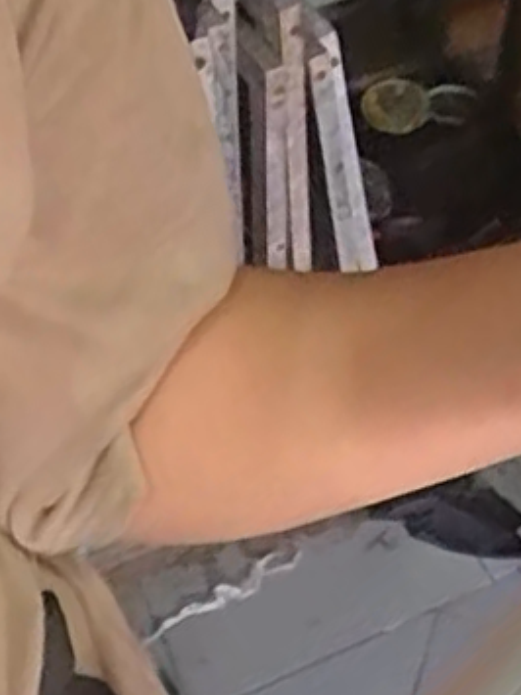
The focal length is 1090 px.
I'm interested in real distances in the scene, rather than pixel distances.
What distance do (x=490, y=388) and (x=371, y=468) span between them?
0.04 meters

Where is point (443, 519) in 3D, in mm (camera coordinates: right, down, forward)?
(234, 220, 1392)

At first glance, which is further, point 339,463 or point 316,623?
point 316,623

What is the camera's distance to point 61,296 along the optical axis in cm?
25.4

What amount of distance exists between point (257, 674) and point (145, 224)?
111.0 cm

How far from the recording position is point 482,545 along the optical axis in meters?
1.36

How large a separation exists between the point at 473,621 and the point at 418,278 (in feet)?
3.62

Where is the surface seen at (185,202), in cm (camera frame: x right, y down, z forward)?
(-1.9, -3.6, 27.3)

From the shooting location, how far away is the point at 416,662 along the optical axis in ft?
4.29

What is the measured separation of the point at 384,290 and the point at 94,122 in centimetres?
10.1

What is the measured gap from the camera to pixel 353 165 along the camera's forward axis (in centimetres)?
123.1

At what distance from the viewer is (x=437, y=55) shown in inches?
70.82

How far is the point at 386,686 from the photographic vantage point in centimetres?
129.1

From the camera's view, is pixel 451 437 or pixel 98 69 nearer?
pixel 98 69

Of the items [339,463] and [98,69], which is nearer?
[98,69]

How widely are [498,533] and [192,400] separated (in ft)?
3.68

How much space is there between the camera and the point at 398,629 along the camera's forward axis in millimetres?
1321

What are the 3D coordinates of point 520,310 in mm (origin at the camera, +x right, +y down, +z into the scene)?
(64, -9, 270)

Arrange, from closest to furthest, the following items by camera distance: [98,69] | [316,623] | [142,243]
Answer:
1. [98,69]
2. [142,243]
3. [316,623]

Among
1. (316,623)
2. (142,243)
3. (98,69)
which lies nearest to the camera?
(98,69)

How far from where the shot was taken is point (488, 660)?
1287mm

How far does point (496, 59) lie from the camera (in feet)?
5.38

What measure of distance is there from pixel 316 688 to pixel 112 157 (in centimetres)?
115.0
